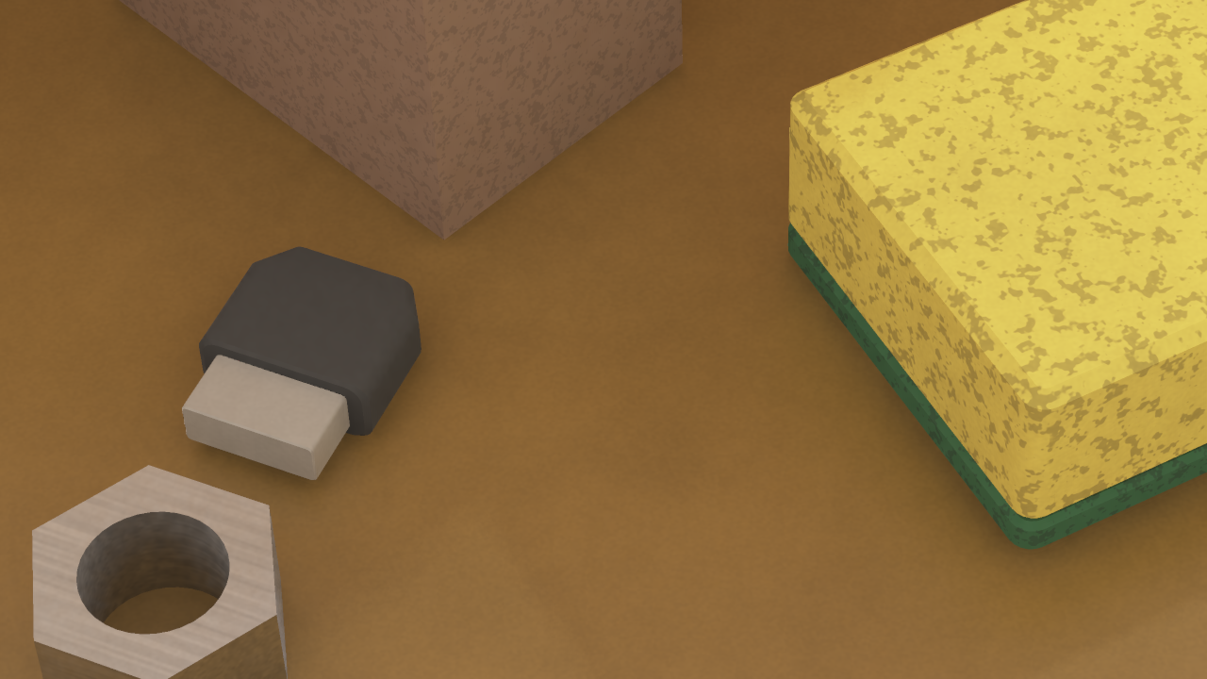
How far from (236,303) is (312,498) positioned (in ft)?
0.10

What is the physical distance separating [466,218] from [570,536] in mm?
61

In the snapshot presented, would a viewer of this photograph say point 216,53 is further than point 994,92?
Yes

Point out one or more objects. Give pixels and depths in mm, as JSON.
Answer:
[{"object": "plug", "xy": [303, 359], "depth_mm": 518}]

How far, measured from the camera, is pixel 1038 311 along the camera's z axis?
0.49 meters

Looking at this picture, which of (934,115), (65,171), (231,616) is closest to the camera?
(231,616)

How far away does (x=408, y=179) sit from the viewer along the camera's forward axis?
54.3 cm

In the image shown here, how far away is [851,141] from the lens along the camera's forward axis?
0.51m

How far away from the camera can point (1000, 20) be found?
527 millimetres

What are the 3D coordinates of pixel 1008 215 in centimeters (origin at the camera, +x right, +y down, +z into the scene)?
(5.6, -1.7, 50.2)

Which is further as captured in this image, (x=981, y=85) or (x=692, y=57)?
(x=692, y=57)

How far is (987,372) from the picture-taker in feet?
1.61

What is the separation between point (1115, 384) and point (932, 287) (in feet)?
0.10

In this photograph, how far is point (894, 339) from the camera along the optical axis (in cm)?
51.6

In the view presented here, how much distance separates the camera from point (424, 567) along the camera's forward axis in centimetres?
50.7

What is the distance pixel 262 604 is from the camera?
1.582 feet

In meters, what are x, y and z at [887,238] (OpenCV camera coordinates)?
(0.039, -0.014, 0.504)

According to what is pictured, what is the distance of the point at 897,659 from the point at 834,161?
71mm
